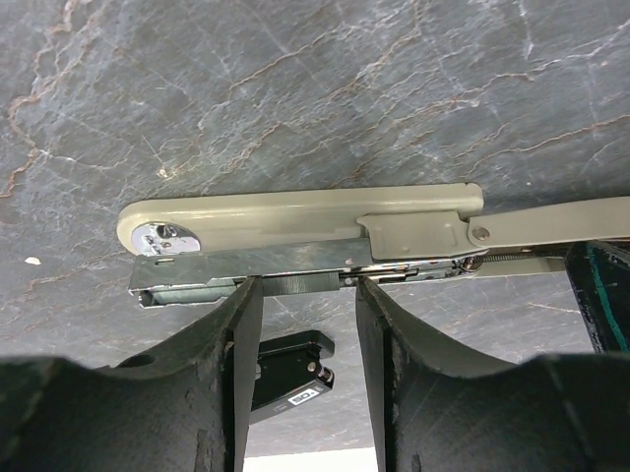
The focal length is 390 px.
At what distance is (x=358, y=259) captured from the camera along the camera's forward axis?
0.145 metres

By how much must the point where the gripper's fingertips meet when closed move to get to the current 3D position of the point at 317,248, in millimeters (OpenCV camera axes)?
(4, -14, 0)

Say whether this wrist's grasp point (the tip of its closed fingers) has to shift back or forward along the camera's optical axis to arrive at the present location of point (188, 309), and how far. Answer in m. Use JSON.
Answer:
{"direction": "forward", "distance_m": 0.080}

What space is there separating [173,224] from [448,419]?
131mm

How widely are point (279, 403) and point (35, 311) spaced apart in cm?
15.9

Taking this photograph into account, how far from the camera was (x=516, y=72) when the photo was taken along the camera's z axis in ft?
0.385

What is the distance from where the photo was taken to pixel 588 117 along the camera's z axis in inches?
5.14

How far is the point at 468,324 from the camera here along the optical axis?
0.839 ft

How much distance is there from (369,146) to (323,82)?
30 mm

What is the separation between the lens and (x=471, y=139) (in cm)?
13.7

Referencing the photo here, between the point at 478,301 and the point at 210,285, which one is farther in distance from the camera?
the point at 478,301

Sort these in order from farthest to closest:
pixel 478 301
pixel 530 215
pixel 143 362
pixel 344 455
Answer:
pixel 344 455, pixel 478 301, pixel 530 215, pixel 143 362

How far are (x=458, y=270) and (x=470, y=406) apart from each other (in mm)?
110

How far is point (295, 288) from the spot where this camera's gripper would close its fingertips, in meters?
0.006

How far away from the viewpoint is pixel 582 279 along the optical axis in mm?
140

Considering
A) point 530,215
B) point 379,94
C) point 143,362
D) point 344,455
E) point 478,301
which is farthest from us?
point 344,455

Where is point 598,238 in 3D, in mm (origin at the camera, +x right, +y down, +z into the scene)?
(105, 1, 140)

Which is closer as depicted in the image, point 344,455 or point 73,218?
point 73,218

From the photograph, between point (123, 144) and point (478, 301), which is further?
point (478, 301)

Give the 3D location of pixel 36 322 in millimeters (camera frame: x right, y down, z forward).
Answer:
(-174, 54, 239)

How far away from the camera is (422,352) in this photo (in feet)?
0.253

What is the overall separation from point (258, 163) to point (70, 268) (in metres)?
0.123

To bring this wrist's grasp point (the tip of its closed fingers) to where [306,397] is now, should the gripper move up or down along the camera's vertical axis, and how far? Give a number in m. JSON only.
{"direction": "down", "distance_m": 0.087}

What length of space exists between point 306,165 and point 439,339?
8.3cm

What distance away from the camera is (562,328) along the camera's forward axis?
0.867 ft

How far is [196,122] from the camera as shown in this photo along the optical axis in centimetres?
12.9

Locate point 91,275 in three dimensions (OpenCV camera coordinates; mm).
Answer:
(-116, 21, 200)
